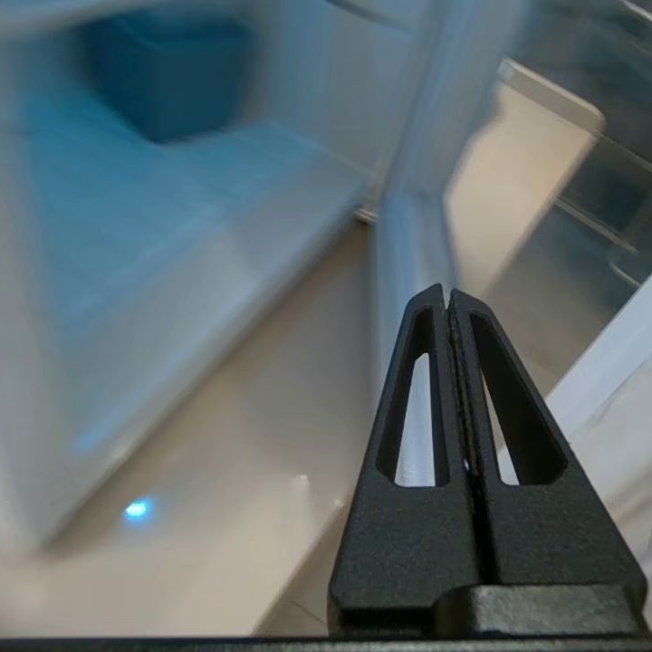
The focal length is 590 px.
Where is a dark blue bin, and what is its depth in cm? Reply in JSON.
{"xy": [172, 77], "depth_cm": 39.0}
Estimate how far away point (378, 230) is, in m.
0.49
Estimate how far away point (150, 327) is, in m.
0.33
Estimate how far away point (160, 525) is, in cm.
31.5
